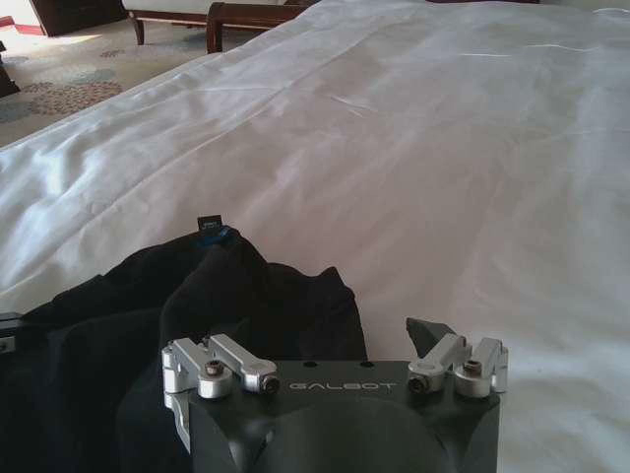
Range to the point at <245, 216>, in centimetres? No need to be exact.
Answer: 36
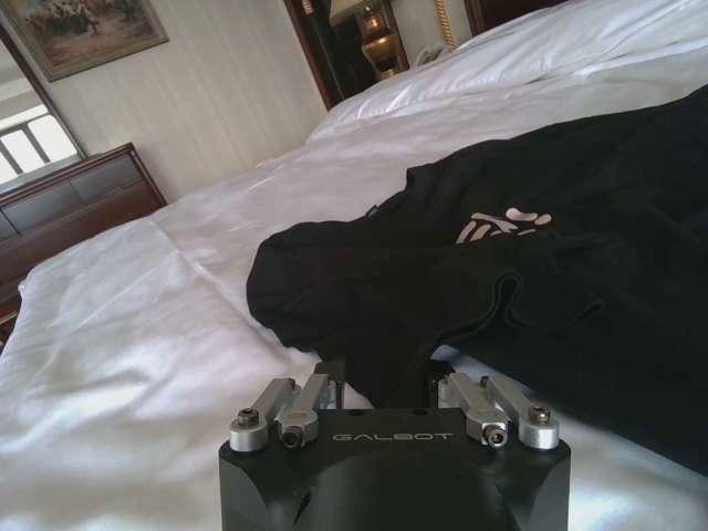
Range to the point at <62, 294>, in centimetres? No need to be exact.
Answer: 81
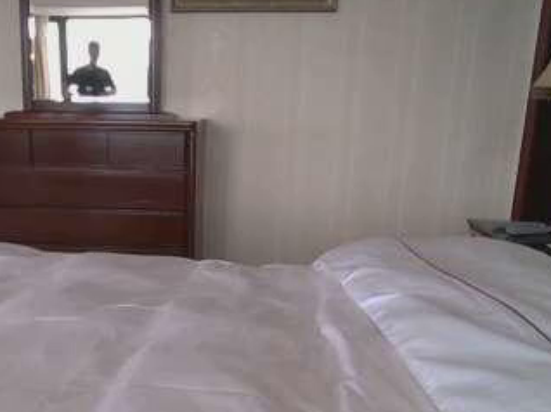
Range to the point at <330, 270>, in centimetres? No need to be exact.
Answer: 155
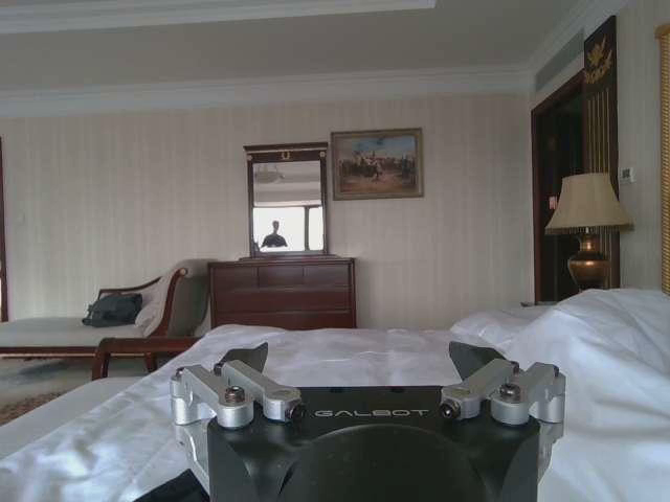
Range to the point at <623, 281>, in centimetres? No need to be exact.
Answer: 233
